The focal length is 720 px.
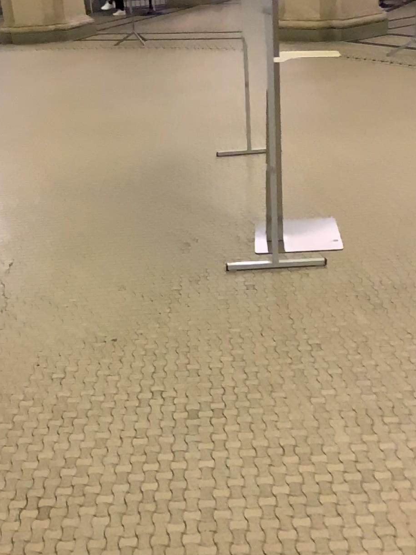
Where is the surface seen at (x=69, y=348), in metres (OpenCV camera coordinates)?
(-0.51, 0.26, 2.65)

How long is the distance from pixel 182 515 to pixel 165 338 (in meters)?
0.92

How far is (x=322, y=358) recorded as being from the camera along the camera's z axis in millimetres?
2473

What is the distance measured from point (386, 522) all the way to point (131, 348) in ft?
3.81

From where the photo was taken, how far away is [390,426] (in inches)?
83.3

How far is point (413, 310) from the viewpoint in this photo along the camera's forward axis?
107 inches

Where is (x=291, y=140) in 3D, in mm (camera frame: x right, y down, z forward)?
(563, -926, 4940)

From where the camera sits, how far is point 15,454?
6.91ft

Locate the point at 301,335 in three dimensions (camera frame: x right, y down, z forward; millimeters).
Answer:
(338, 208, 2627)

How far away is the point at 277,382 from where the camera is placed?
2.36 meters

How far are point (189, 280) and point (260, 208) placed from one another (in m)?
0.87

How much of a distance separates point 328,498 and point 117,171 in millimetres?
3135

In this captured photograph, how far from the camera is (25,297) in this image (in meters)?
3.07

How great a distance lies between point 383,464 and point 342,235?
1.62 metres

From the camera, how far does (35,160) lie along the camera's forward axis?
16.2 feet

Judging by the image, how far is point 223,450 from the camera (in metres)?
2.07

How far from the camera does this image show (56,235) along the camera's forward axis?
12.1 feet
